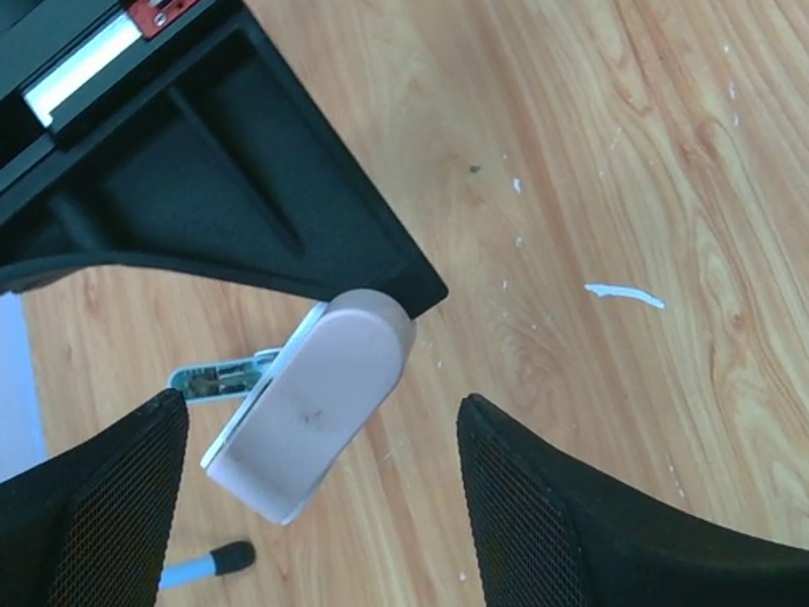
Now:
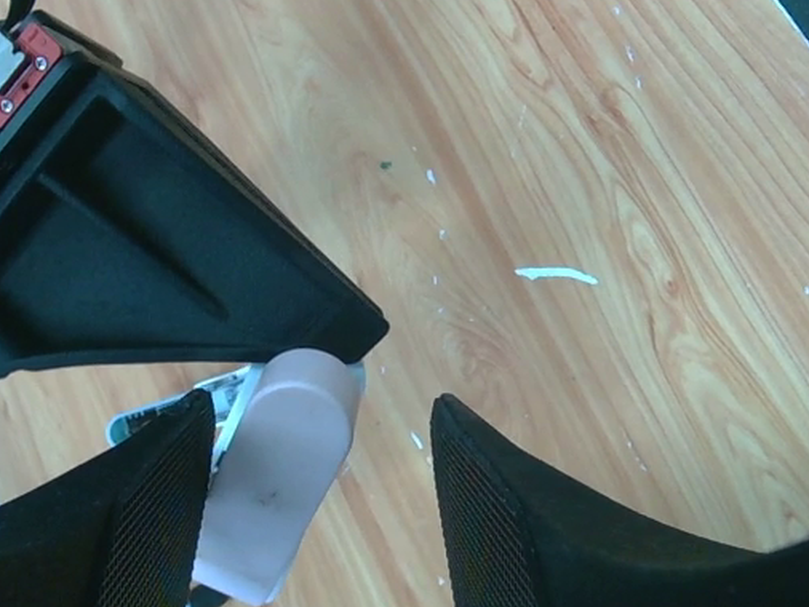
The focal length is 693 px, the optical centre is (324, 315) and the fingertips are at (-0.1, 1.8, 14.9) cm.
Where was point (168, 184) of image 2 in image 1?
[278, 123]
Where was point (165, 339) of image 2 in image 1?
[245, 262]
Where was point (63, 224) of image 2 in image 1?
[178, 139]
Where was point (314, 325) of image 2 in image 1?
[382, 275]
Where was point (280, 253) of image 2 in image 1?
[363, 204]
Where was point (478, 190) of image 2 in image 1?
[561, 204]
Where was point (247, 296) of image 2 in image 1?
[325, 238]
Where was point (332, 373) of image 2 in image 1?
[393, 313]
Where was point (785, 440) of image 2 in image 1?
out of view
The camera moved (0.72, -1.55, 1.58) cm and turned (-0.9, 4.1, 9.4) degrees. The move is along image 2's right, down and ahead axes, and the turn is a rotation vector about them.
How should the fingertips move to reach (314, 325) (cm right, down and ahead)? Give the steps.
In image 1: (382, 275)
Lens distortion: small
Corrected for the turn = (382, 275) rotated by (0.9, -4.1, -9.4) degrees = (324, 259)
Parallax in y = 259 - 325 = -66 px
Pixels from centre = 259 - 315 = -56 px
Depth = (focal length * move down - pixels from centre * move ahead) / parallax = (693 * (-1.55) - (-56) * 1.58) / (-66) = (-1074.15 - (-88.48)) / (-66) = -985.67 / (-66) = 14.9 cm
Right of the camera = (x - centre x) * depth / focal length = (314 - 324) * 14.9 / 693 = -0.2 cm
Down from the camera = (y - centre y) * depth / focal length = (325 - 315) * 14.9 / 693 = 0.2 cm
Offset = (right, down, depth) - fingertips = (-0.2, 0.2, 14.9) - (-0.1, 1.8, 14.9) = (-0.1, -1.6, 0.0) cm
Between the fingers? maybe
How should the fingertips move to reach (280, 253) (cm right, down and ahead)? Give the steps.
In image 1: (363, 204)
Lens distortion: small
Corrected for the turn = (363, 204) rotated by (0.9, -4.1, -9.4) degrees = (294, 192)
Parallax in y = 192 - 253 = -61 px
Pixels from centre = 192 - 315 = -123 px
Depth = (focal length * move down - pixels from centre * move ahead) / parallax = (693 * (-1.55) - (-123) * 1.58) / (-61) = (-1074.15 - (-194.34)) / (-61) = -879.81 / (-61) = 14.4 cm
Right of the camera = (x - centre x) * depth / focal length = (280 - 324) * 14.4 / 693 = -0.9 cm
Down from the camera = (y - centre y) * depth / focal length = (253 - 315) * 14.4 / 693 = -1.3 cm
Offset = (right, down, depth) - fingertips = (-0.9, -1.3, 14.4) - (-0.1, 1.8, 14.9) = (-0.8, -3.1, -0.5) cm
Between the fingers? no
